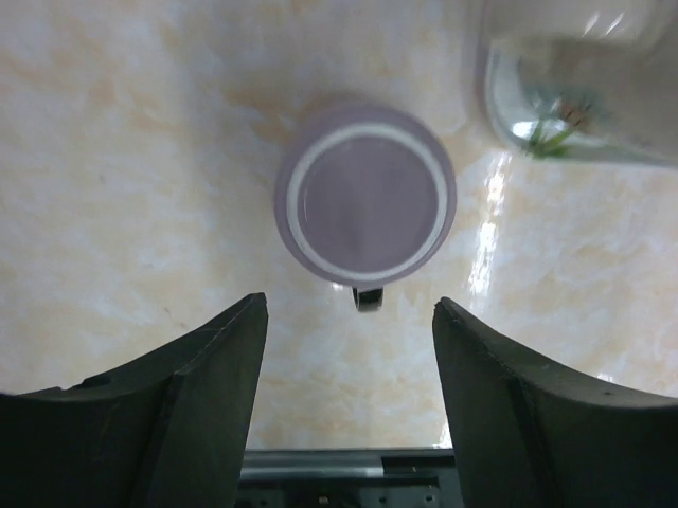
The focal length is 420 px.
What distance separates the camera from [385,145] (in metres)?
0.172

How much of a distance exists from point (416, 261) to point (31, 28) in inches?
9.49

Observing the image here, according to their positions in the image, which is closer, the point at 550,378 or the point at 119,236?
the point at 550,378

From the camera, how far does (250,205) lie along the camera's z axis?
0.867 feet

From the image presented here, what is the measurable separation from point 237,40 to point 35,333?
0.793ft

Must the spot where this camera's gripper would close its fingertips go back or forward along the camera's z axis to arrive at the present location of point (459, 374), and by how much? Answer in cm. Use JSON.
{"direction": "back", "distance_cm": 3.2}

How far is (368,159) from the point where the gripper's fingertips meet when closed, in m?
0.064

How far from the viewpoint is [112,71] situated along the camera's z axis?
232mm

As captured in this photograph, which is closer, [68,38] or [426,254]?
[426,254]

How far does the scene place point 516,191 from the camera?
0.272 meters

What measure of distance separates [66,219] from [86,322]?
74mm

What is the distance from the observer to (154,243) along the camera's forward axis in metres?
0.269

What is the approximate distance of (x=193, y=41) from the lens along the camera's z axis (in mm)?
230

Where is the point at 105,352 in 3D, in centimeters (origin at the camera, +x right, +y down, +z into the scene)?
(-17.2, 7.1, 29.5)

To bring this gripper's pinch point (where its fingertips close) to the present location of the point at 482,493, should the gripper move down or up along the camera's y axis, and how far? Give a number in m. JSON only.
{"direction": "down", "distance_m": 0.037}

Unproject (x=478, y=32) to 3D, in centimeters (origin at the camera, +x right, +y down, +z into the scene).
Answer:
(7.7, -12.8, 23.7)

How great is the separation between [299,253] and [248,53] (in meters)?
0.127

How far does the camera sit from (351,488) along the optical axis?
34.9cm

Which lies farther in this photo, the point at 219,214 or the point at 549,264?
the point at 549,264

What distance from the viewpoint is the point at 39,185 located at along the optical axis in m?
0.251

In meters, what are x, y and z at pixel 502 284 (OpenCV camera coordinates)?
(0.113, 0.021, 0.295)

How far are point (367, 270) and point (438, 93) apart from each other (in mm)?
128

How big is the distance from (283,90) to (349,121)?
92 millimetres

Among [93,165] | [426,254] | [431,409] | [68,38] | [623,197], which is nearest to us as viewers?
[426,254]

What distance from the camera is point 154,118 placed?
0.795 feet

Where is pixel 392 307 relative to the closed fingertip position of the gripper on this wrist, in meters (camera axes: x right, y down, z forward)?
(0.033, 0.019, 0.147)

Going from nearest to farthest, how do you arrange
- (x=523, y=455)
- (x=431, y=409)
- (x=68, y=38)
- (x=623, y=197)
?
1. (x=523, y=455)
2. (x=68, y=38)
3. (x=623, y=197)
4. (x=431, y=409)
